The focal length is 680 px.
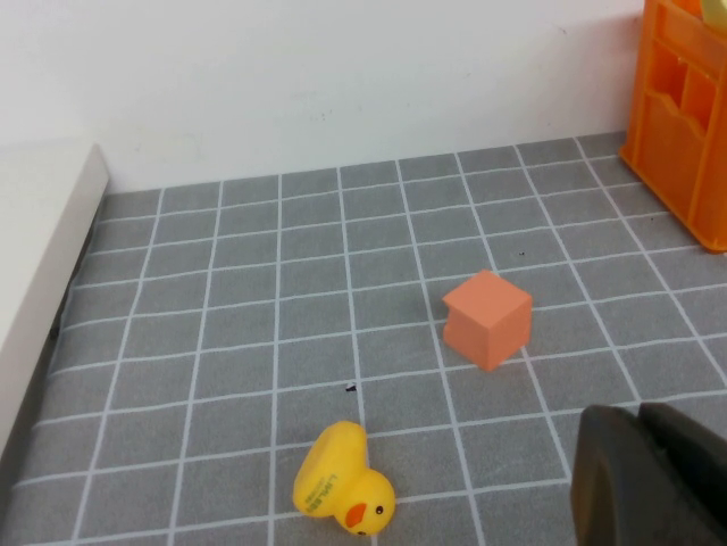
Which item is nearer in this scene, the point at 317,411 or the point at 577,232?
the point at 317,411

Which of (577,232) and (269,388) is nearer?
(269,388)

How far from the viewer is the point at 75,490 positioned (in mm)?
364

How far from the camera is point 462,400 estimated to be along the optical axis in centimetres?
39.1

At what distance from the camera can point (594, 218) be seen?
1.654 feet

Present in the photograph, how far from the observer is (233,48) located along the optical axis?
504 mm

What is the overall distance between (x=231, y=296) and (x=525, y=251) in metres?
0.207

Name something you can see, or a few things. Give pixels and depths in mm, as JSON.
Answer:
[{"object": "salmon-orange cube", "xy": [490, 320], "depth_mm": 380}, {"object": "yellow rubber duck", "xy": [342, 491], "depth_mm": 306}]

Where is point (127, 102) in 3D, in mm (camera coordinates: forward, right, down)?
(532, -179, -140)

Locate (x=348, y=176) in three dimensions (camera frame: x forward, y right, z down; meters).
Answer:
(0.573, -0.010, -0.090)

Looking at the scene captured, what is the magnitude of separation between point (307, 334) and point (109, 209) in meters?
0.237

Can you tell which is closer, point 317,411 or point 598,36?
point 317,411

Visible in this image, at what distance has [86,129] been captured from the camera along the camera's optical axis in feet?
1.794

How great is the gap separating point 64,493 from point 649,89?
1.494 ft

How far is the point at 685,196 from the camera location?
469 millimetres

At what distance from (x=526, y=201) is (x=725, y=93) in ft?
0.507

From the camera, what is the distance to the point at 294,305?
18.04 inches

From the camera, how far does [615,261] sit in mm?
470
